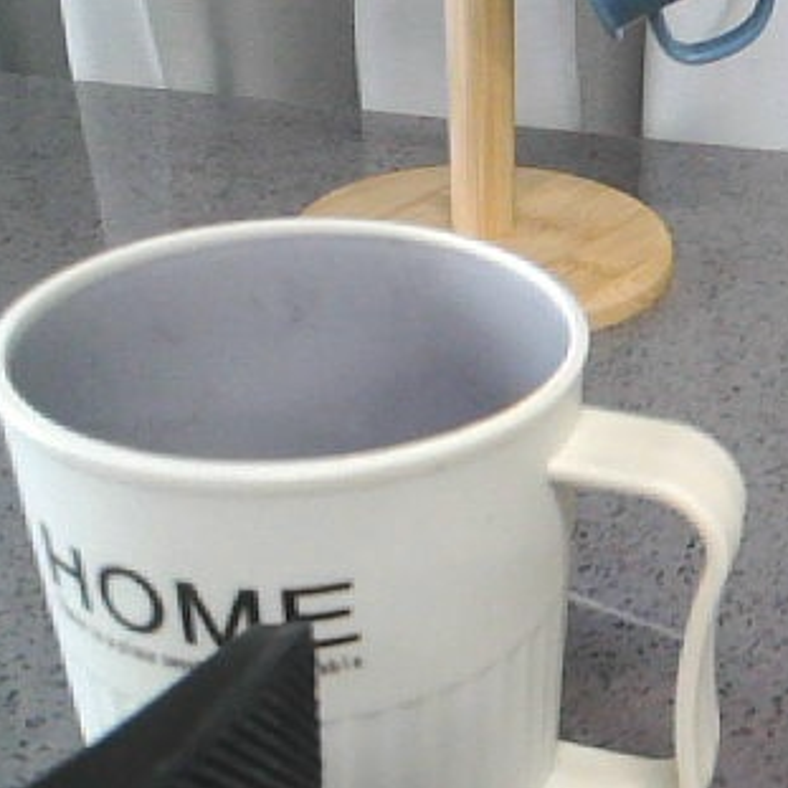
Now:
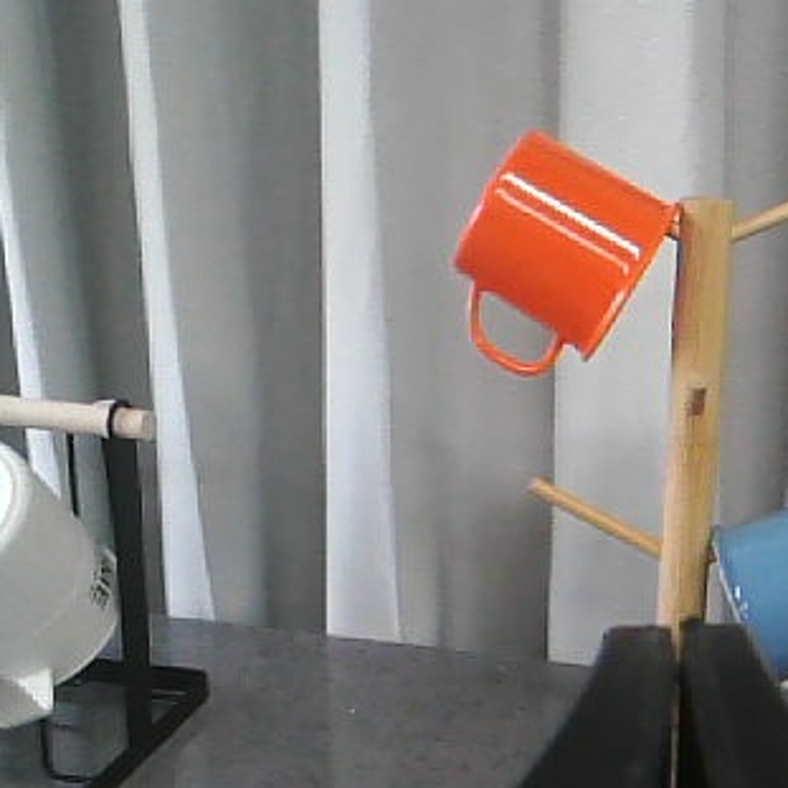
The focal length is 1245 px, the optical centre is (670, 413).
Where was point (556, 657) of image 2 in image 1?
[369, 105]
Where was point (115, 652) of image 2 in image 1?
out of view
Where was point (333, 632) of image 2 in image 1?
[77, 77]
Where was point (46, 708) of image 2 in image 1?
out of view
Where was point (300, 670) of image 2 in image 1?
[24, 107]
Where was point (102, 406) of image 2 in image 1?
out of view
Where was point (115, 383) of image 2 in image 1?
out of view
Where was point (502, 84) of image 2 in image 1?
out of view
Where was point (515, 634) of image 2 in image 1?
[319, 86]
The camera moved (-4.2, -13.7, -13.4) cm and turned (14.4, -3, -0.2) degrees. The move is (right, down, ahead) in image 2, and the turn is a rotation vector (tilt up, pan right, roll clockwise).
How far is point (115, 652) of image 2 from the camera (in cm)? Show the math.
Same point in image 1: out of view, so can't triangulate
Depth by eye: about 67.9 cm
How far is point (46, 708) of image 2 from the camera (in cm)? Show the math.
Same point in image 1: out of view, so can't triangulate
Depth by eye: about 54.6 cm
